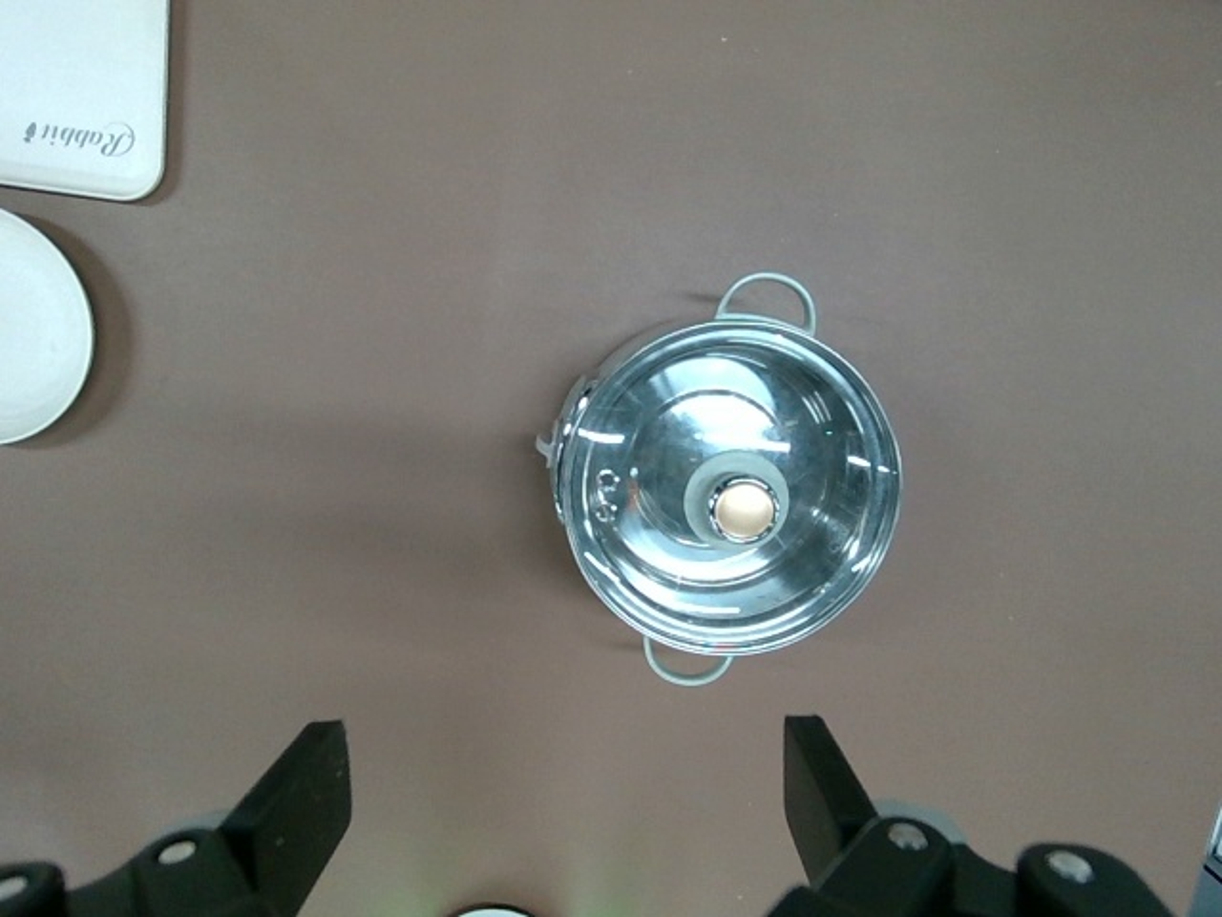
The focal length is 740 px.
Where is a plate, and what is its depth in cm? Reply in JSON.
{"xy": [44, 304], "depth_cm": 61.6}
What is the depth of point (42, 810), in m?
0.691
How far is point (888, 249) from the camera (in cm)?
62.8
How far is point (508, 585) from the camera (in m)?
0.667
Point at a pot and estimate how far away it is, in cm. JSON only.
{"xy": [722, 459], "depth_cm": 49.0}
